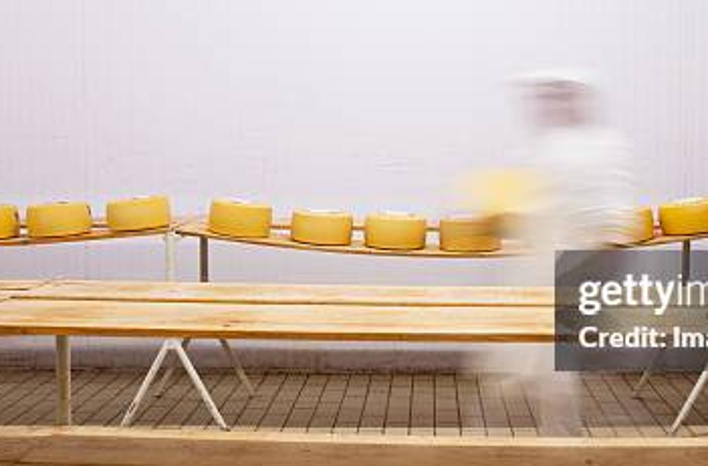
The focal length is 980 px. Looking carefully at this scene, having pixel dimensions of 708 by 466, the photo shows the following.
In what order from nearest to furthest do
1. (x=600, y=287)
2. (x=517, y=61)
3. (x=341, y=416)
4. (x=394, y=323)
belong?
(x=394, y=323) → (x=600, y=287) → (x=341, y=416) → (x=517, y=61)

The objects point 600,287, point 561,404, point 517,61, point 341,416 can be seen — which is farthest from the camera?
point 517,61

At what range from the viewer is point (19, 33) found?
236 inches

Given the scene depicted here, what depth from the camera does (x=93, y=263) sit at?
6.03m

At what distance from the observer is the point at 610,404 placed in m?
5.03

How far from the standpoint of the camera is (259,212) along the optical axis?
5.14 m

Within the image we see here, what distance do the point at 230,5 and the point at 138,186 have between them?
1222mm

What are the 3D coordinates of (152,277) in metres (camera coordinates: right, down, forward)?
(-1.20, 0.26, 6.04)

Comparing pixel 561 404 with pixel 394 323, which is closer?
pixel 394 323

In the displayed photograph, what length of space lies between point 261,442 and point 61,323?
0.62 metres

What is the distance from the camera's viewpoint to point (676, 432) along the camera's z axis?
446 centimetres

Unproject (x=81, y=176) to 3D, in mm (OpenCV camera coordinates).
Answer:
(-1621, -344, 6054)

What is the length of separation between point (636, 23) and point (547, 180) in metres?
2.99

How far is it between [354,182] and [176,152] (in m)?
1.08

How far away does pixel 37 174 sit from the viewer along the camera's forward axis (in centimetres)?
608

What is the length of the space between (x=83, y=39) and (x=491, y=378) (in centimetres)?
311

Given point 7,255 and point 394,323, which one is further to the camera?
point 7,255

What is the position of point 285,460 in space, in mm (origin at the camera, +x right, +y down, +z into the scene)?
(-166, 562, 2498)

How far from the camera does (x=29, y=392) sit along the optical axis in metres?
5.46

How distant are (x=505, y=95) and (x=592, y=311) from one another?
352cm

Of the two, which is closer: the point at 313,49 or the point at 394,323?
the point at 394,323

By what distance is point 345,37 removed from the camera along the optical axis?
19.2 feet

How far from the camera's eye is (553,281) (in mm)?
3239
